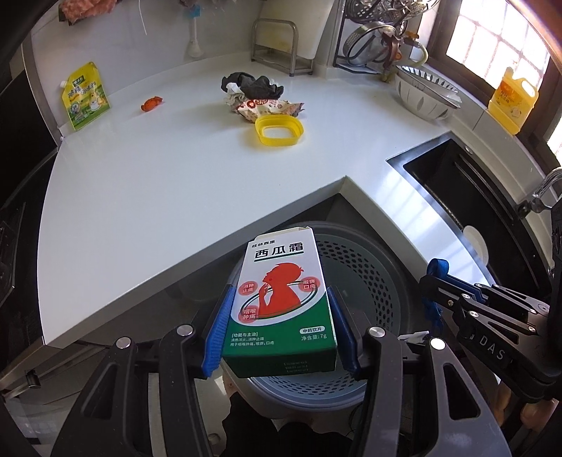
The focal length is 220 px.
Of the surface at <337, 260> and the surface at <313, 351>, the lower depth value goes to the surface at <313, 351>.
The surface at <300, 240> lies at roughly 143 mm from the camera.
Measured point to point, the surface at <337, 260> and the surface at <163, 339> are 343 mm apart.
